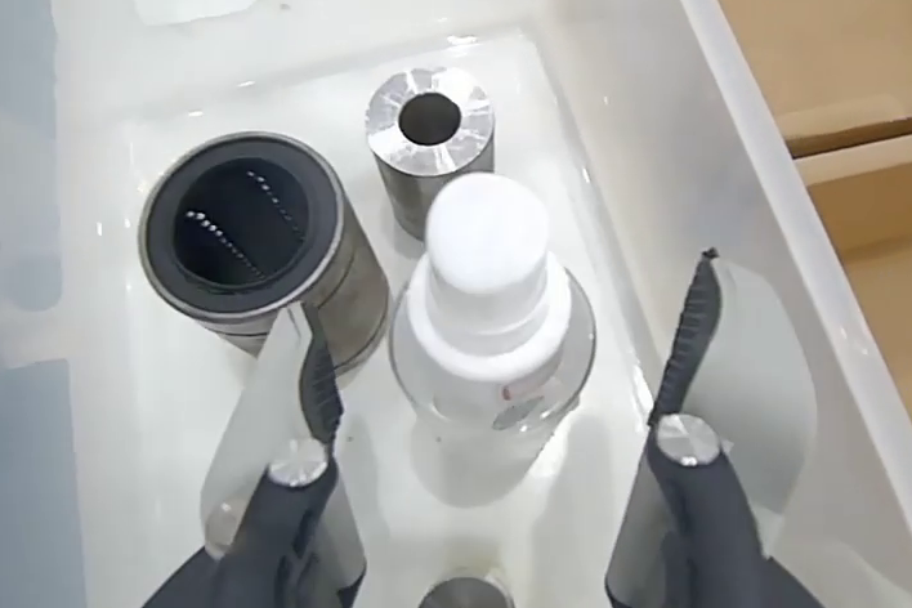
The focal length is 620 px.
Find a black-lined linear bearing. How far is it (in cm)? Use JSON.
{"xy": [258, 250], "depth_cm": 19.1}
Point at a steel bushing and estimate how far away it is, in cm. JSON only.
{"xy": [429, 148], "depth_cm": 17.6}
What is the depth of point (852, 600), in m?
0.12
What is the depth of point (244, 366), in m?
0.21
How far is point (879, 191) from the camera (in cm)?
16.8
